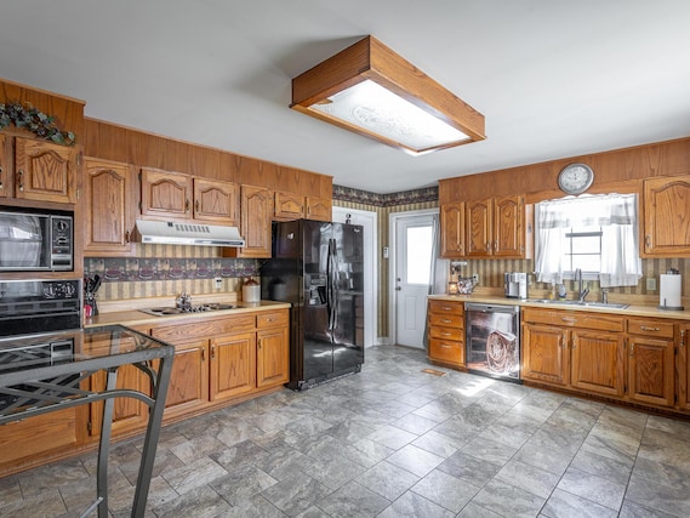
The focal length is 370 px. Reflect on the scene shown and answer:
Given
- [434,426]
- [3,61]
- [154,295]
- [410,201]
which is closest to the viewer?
[3,61]

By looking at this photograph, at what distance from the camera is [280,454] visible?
2.56m

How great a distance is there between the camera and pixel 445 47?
193 cm

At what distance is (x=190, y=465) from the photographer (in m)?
2.44

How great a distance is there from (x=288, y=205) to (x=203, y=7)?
8.61 feet

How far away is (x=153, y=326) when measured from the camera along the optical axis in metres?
2.90

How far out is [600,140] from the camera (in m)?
3.30

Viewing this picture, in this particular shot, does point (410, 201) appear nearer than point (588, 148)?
No

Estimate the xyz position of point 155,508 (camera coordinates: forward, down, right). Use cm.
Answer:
(201, 135, -103)

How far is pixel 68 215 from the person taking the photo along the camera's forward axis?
2546 mm

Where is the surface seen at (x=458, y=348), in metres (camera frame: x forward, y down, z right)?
(4.41, 1.08, 1.37)

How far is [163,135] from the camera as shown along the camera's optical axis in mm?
3260

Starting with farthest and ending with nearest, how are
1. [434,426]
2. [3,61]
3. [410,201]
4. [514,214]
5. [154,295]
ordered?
1. [410,201]
2. [514,214]
3. [154,295]
4. [434,426]
5. [3,61]

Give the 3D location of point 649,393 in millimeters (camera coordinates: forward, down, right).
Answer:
(3168, 1171, 2648)

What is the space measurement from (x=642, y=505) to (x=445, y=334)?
2.59m

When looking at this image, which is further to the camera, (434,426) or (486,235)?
(486,235)

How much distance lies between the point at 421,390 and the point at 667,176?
120 inches

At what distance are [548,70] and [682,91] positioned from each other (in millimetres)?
1032

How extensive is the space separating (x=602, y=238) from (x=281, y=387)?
374 centimetres

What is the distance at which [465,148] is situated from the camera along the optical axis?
3.50 meters

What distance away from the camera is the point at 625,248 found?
12.2ft

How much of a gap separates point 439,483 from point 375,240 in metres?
3.88

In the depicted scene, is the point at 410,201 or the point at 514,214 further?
the point at 410,201
